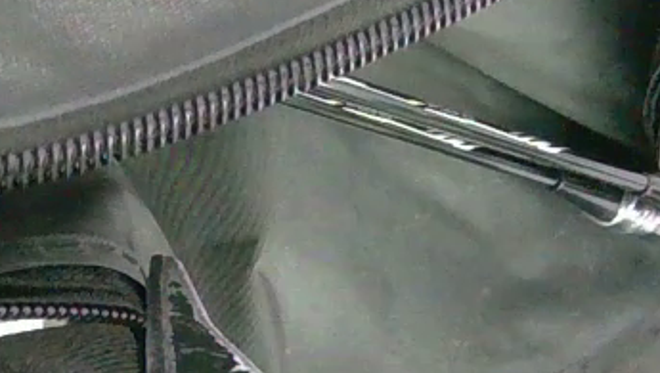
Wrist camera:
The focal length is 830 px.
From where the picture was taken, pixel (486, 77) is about 31 cm away.
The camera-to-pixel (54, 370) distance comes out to 9 cm.
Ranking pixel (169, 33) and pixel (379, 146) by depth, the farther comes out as pixel (379, 146).
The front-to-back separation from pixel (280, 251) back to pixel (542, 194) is 5 cm.
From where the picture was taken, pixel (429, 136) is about 30 cm away.
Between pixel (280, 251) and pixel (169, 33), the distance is 17 cm.
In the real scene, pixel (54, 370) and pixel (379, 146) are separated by 22 cm, point to point.
